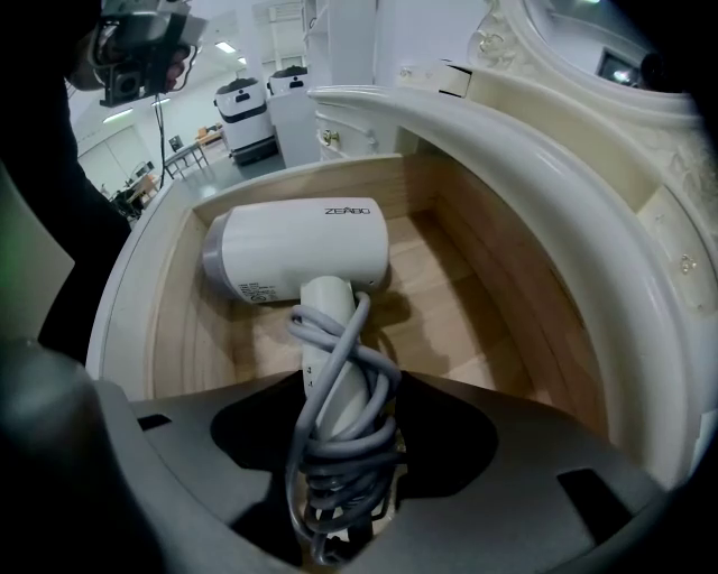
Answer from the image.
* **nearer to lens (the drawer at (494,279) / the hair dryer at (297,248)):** The hair dryer
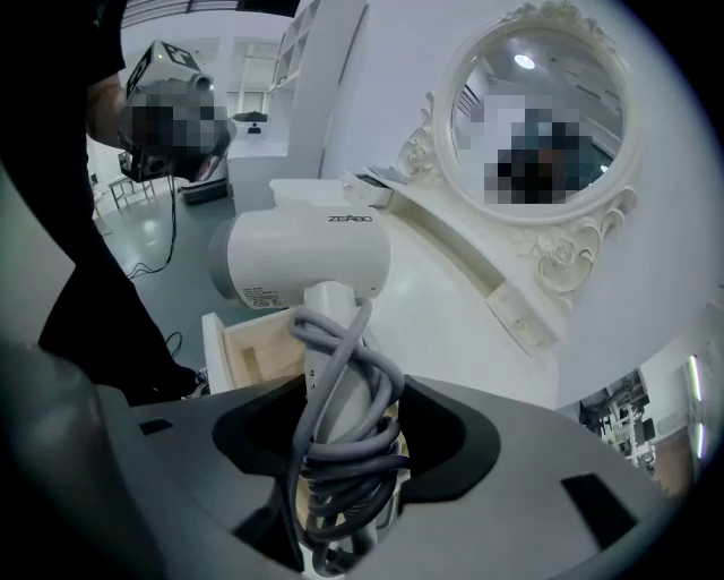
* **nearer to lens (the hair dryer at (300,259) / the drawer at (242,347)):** The hair dryer
